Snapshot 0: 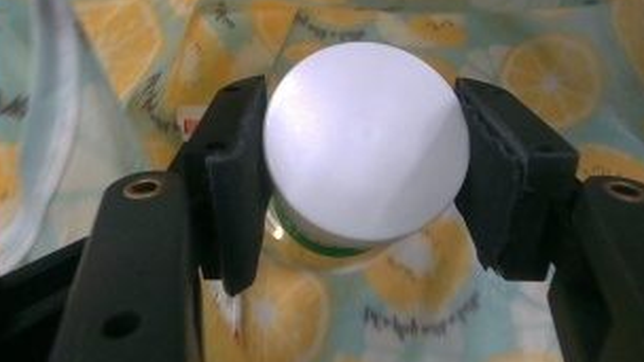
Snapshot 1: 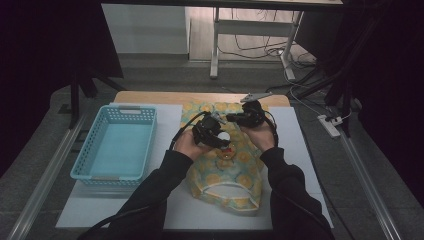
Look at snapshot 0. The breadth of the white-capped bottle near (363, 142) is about 39 mm.
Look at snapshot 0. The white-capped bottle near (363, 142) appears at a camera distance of 83 mm.
